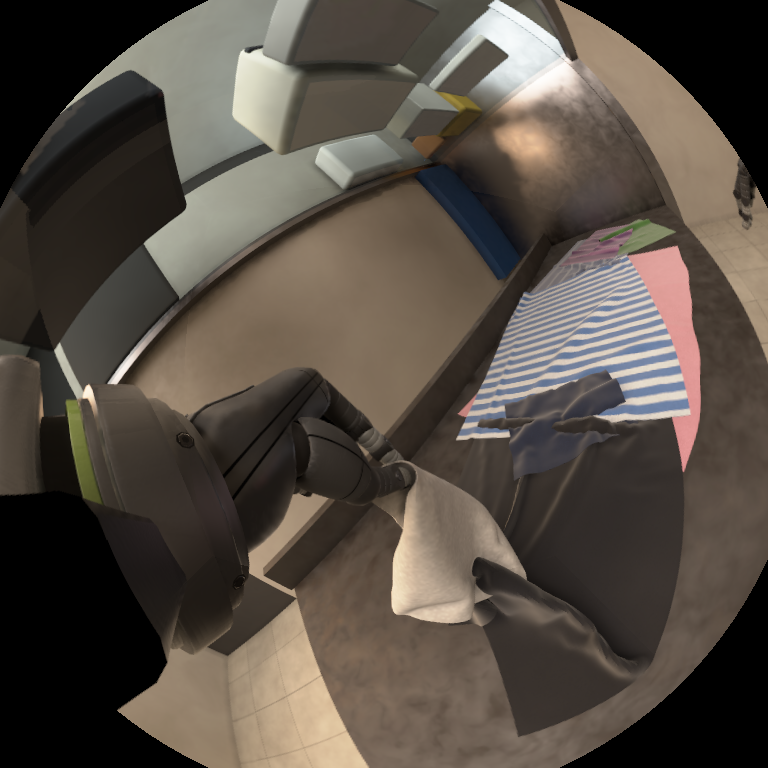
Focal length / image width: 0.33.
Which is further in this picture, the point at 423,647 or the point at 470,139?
the point at 470,139

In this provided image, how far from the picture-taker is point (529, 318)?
65.5 cm

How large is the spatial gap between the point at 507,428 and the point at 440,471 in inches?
6.04

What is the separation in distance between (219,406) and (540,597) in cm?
27.9

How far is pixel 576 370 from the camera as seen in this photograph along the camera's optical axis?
383mm

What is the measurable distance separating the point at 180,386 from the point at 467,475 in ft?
2.568

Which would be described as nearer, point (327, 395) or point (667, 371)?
point (327, 395)

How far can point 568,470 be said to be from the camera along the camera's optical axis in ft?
0.886

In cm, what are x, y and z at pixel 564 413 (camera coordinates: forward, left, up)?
(32.9, -28.4, -4.6)

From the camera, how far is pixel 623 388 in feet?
0.890

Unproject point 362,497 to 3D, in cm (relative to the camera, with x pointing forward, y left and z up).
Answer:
(9.4, 0.9, -4.5)

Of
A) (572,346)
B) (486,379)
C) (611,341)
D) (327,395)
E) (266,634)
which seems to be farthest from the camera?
(266,634)

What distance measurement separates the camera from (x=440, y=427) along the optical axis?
0.589 metres

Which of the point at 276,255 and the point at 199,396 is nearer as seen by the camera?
the point at 199,396

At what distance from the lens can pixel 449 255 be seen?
1032 millimetres

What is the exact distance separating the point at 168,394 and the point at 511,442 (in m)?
0.874

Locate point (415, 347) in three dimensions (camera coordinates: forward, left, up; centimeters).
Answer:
(92.8, -11.6, 13.5)

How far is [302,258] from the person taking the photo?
75.5cm

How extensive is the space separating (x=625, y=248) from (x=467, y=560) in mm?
973

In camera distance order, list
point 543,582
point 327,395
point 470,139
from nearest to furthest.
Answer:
point 327,395 → point 543,582 → point 470,139

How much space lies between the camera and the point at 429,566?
138 millimetres

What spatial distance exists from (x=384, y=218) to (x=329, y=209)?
236 millimetres

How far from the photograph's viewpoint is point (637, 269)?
1.253 ft
